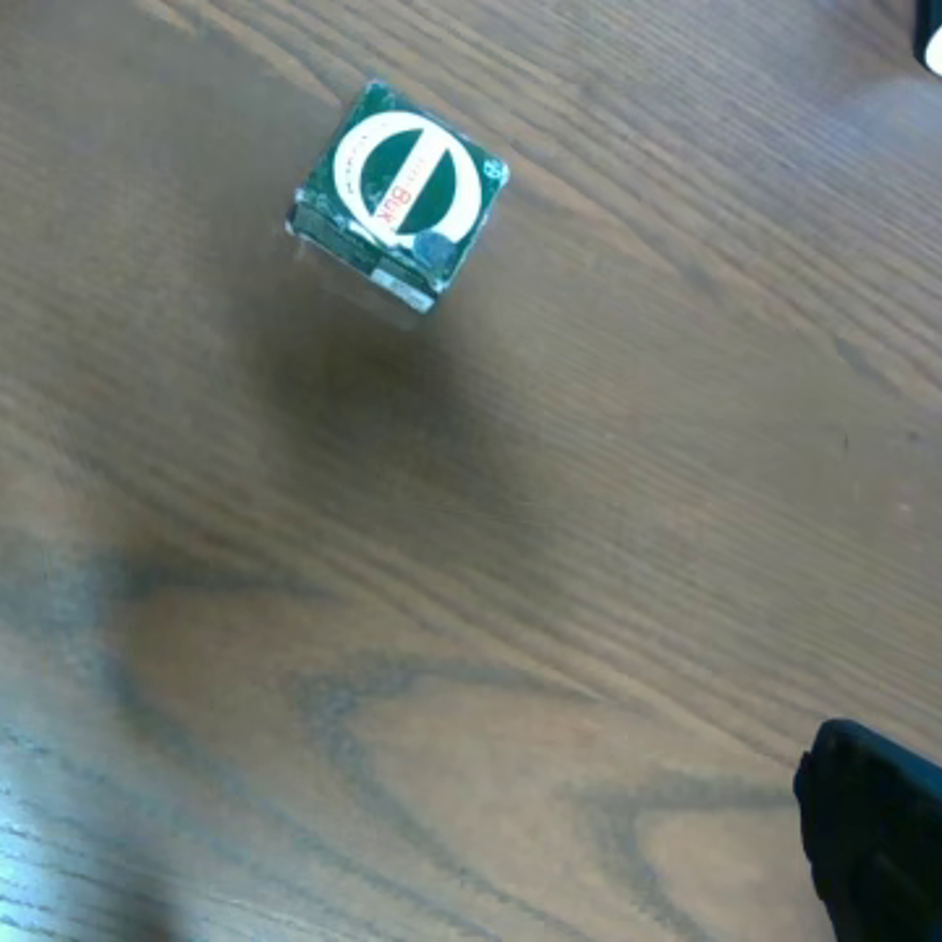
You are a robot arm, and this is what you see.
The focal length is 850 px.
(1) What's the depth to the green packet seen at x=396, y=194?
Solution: 30.0 cm
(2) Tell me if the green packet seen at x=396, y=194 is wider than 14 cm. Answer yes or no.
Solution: no
